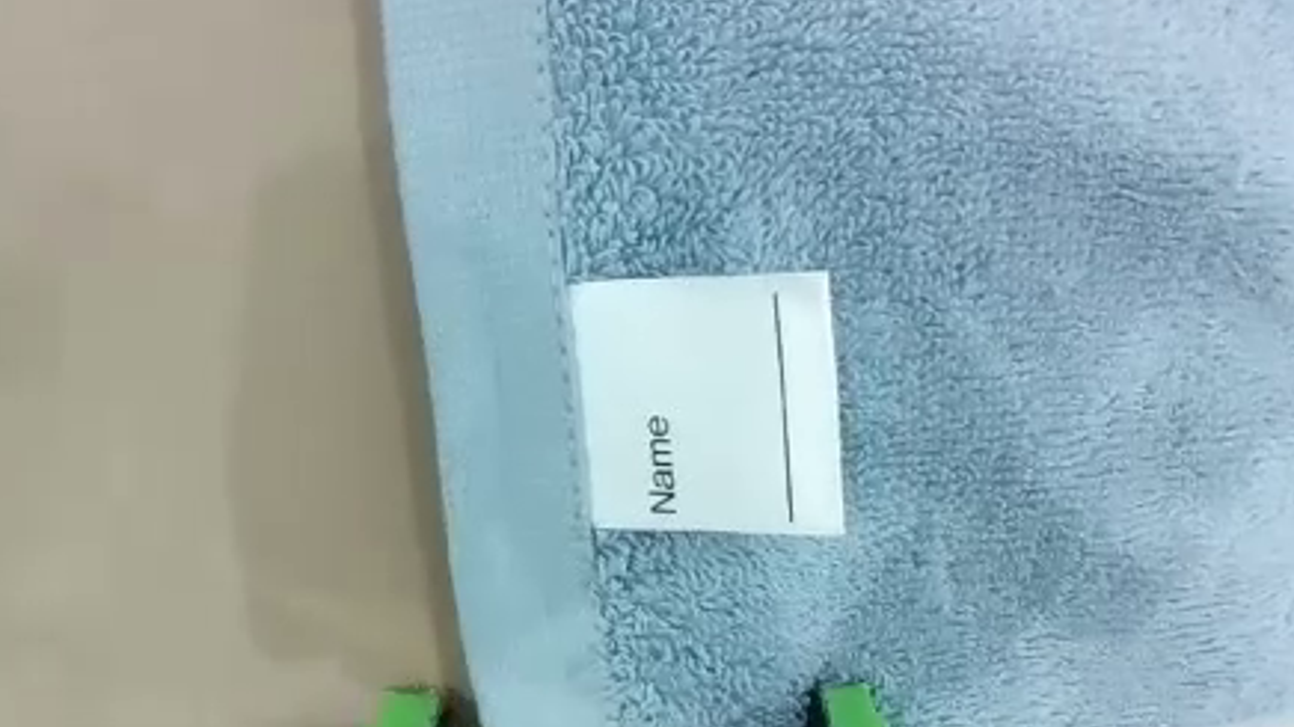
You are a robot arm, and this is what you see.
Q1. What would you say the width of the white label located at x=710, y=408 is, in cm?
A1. 3.1 cm.

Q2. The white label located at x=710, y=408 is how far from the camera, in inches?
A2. 5.1 in.

